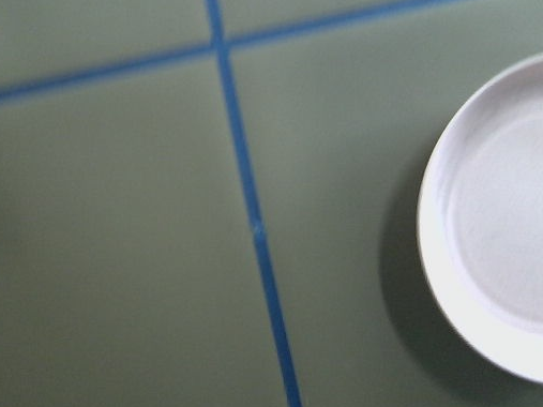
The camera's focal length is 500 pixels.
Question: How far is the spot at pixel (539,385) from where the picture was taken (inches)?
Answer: 15.1 inches

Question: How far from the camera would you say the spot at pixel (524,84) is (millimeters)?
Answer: 374 millimeters

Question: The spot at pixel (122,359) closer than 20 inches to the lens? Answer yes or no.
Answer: yes

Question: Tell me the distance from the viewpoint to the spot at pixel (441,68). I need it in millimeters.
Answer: 375 millimeters

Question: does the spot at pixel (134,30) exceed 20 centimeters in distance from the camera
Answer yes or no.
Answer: yes

